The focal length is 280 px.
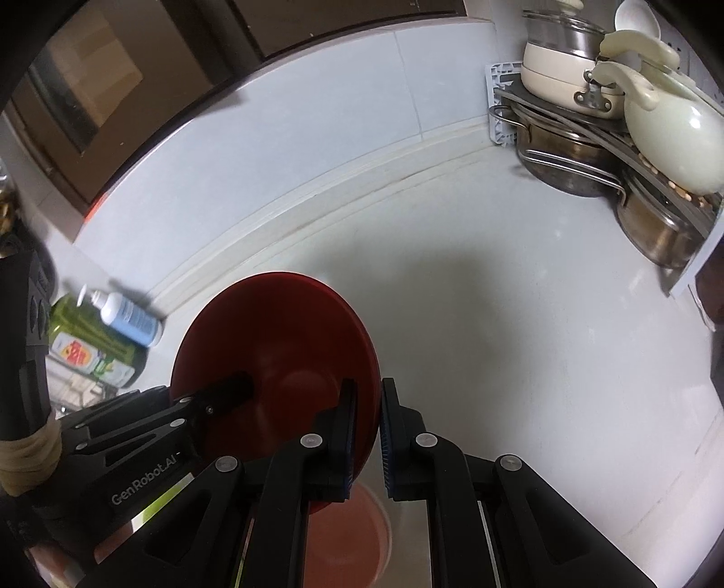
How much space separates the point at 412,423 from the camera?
0.289 ft

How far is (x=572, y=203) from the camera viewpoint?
302 mm

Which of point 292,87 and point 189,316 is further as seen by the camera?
point 189,316

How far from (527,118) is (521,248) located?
0.199 metres

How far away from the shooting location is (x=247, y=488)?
6.2 centimetres

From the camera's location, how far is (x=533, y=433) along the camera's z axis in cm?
19.9

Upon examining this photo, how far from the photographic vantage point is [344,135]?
340mm

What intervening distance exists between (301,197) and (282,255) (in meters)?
0.095

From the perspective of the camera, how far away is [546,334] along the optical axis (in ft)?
0.781

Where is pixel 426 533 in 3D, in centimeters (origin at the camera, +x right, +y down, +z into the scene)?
(5.1, 19.4, 18.2)

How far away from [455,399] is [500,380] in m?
0.047

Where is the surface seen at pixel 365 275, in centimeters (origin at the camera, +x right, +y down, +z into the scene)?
(-0.2, -4.4, 34.0)

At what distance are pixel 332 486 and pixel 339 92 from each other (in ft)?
1.328

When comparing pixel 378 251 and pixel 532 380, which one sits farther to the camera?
pixel 378 251

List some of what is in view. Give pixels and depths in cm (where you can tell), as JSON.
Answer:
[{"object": "green bottle", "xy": [86, 344]}, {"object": "white-and-blue pump bottle", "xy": [129, 317], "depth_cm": 34.8}]

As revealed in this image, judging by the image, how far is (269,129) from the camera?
29.5 centimetres

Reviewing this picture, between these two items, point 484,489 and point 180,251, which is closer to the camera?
point 484,489

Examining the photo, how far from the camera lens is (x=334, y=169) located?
0.378 meters
